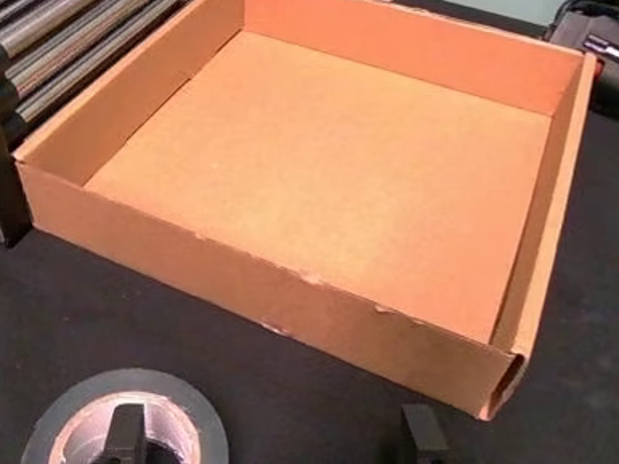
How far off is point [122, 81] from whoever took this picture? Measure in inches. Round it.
Roughly 11in.

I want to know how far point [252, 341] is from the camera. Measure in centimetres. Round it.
Roughly 24cm.

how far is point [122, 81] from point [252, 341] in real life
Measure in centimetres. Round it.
Roughly 14cm.

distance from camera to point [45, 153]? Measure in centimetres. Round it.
Roughly 25cm.

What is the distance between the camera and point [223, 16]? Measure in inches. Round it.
Roughly 14in.

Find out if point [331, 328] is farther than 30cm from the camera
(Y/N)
N.

